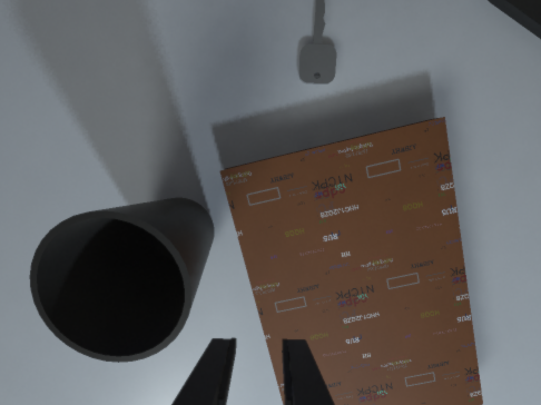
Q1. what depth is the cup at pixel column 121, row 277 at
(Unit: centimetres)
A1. 18.2

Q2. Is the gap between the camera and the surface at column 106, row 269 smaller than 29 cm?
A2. yes

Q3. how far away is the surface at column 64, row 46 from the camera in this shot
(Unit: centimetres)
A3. 20.3

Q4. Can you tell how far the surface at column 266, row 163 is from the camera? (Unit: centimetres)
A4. 19.3

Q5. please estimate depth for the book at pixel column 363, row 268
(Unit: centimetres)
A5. 20.3

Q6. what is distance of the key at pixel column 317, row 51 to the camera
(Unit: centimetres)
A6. 19.4

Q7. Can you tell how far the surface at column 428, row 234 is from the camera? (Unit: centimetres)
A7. 19.7

